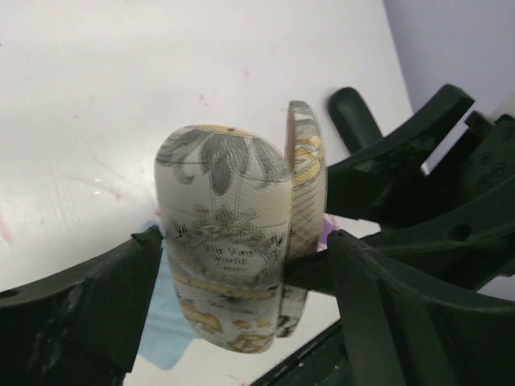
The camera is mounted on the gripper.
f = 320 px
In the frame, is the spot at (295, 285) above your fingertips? No.
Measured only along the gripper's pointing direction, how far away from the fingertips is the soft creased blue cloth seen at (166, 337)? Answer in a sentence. Ignoring sideways offset, the soft creased blue cloth is ahead of the fingertips along the approach axis by 1.9 centimeters.
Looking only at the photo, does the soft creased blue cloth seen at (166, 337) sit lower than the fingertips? Yes.
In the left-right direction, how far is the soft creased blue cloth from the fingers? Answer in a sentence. I need to move sideways to line up with the soft creased blue cloth, and the move is 9.4 centimeters left.
